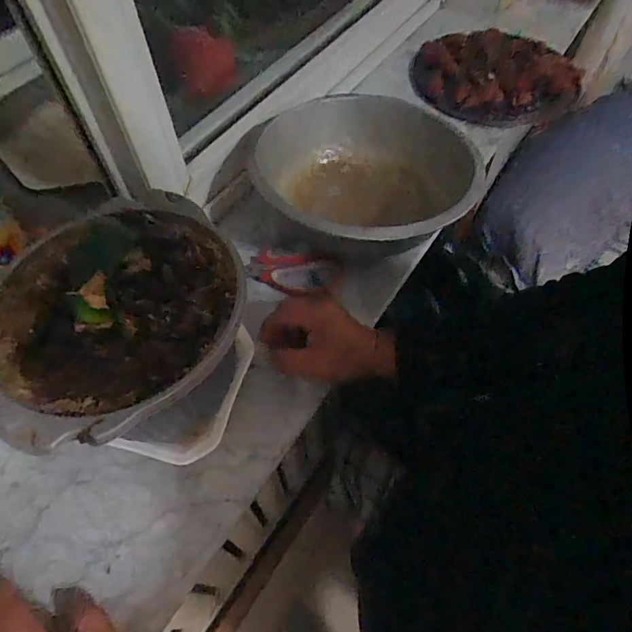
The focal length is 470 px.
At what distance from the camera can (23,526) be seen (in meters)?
0.426

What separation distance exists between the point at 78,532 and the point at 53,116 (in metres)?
0.633

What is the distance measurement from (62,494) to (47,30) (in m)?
0.412

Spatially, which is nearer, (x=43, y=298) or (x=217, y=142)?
(x=43, y=298)

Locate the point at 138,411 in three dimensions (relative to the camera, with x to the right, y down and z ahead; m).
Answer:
(-0.116, 0.062, 0.308)

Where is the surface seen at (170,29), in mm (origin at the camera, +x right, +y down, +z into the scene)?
(-205, -405, 665)

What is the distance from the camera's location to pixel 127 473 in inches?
17.69

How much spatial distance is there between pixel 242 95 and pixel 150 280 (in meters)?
0.396

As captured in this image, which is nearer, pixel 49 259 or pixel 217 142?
pixel 49 259

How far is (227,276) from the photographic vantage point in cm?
39.1

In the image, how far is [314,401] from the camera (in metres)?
0.487

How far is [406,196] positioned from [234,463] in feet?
1.324

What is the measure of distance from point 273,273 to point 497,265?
65.0 centimetres

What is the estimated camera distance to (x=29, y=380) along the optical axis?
351mm

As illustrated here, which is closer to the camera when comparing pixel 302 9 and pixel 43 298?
pixel 43 298

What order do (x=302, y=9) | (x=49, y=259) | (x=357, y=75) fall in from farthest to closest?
(x=302, y=9) → (x=357, y=75) → (x=49, y=259)

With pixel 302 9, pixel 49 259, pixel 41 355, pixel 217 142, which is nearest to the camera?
pixel 41 355

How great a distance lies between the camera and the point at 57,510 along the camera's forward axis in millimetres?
433

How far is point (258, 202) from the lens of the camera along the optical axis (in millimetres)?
630

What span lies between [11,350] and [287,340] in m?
0.229

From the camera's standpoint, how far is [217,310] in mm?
376

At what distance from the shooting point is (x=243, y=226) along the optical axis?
24.28 inches

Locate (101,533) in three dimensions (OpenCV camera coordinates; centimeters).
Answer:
(-19.3, 19.5, 42.2)
